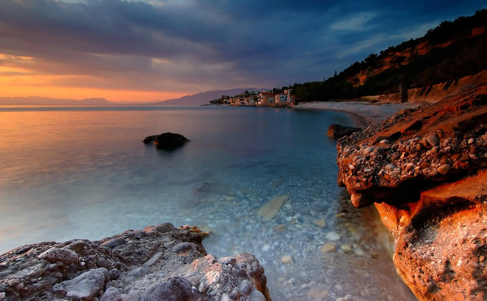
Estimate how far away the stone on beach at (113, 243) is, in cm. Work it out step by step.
Edge pixels: (103, 246), (124, 238)
True size ≈ 27.1 cm
Size in the image = √((124 - 103)² + (246 - 238)²) = 22 px
Focal length ≈ 220 px
Distance = focal length × true size / size in the image = 220 × 27.1 / 22 = 271.0 cm
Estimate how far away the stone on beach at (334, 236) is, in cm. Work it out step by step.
Edge pixels: (325, 236), (340, 236)
True size ≈ 26.9 cm
Size in the image = 340 - 325 = 15 px
Distance = focal length × true size / size in the image = 220 × 26.9 / 15 = 394.5 cm
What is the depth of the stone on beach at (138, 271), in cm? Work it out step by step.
Edge pixels: (128, 276), (149, 268)
True size ≈ 21.9 cm
Size in the image = √((149 - 128)² + (276 - 268)²) = 22 px
Distance = focal length × true size / size in the image = 220 × 21.9 / 22 = 219.0 cm
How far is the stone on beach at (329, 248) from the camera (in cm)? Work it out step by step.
Edge pixels: (320, 249), (335, 245)
True size ≈ 26.3 cm
Size in the image = √((335 - 320)² + (249 - 245)²) = 16 px
Distance = focal length × true size / size in the image = 220 × 26.3 / 16 = 361.6 cm
